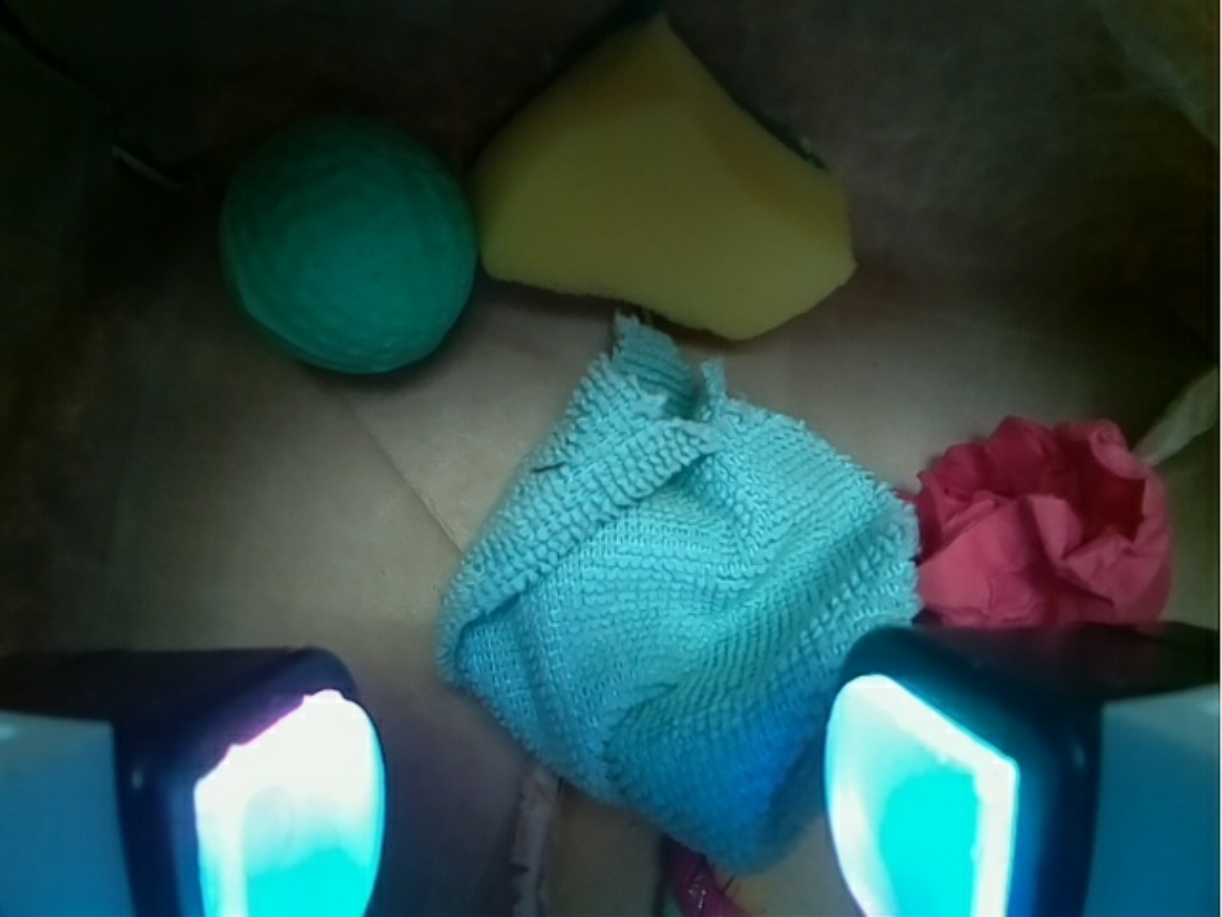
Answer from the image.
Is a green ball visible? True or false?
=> True
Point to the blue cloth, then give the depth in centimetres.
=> 678,600, 9.9 centimeters
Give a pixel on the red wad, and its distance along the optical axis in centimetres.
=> 1047,526, 8.5 centimeters
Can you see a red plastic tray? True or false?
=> False
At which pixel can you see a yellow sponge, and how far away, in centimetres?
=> 659,190, 10.4 centimeters
